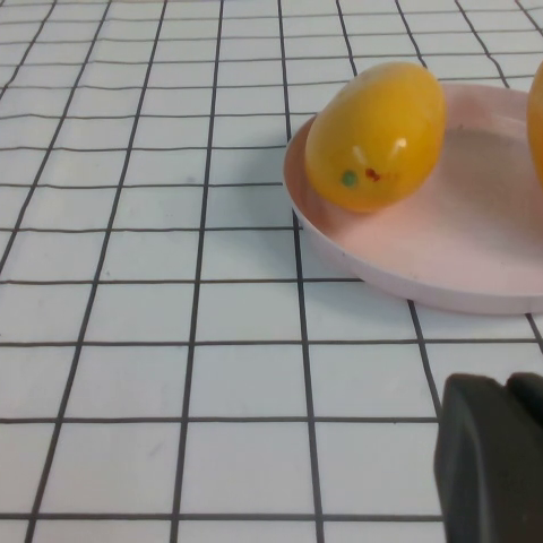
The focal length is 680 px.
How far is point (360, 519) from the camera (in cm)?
22.8
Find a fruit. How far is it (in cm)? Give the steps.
Pixel: (376, 138)
Edge pixels: (335, 97), (424, 179)
Apparent span = sqrt((424 - 335)**2 + (179 - 97)**2) = 121 px
Physical span ~ 5.7 cm
Depth = focal length * physical span / apparent span = 680 * 5.7 / 121 = 32.0 cm
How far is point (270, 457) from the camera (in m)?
0.248
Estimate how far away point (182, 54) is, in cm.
50.3
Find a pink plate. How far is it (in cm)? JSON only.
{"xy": [479, 242], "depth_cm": 32.8}
